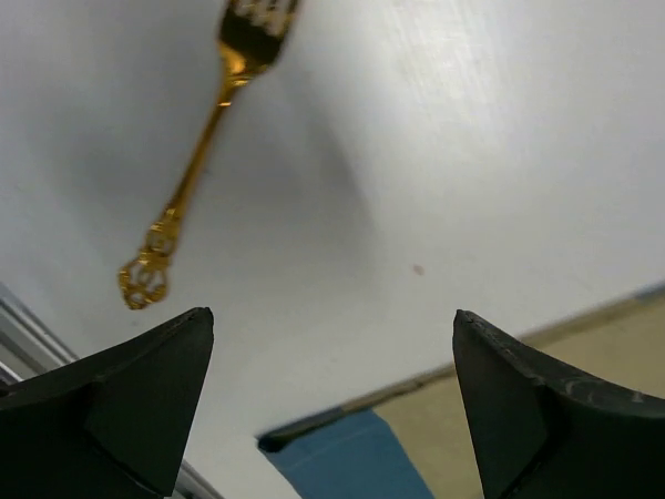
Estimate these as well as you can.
**left or right of the jaws: the gold fork located at 255,27
A. left
B. right**
A

